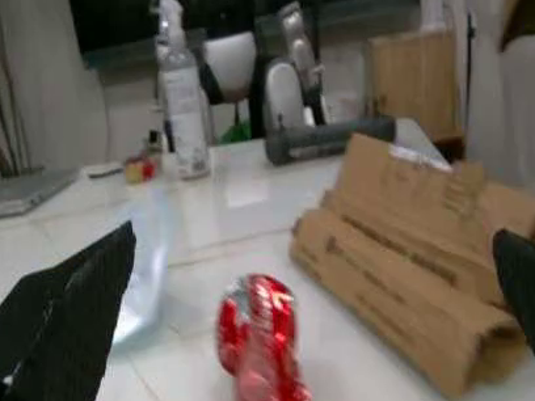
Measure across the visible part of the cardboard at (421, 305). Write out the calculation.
True size: about 19.9 cm
Endpoints: (314, 210), (501, 376)
Size in the image = sqrt((501 - 314)^2 + (376 - 210)^2) = 250 px
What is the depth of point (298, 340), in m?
0.317
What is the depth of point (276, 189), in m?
0.601
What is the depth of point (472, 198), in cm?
28.5
